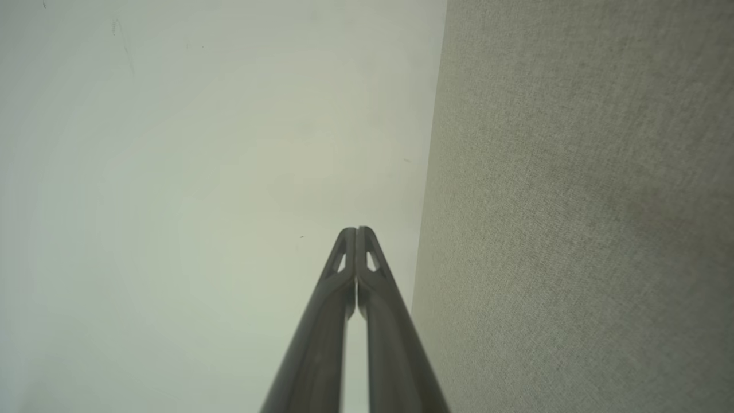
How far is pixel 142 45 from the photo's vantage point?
1.260 ft

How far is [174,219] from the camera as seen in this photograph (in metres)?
0.488
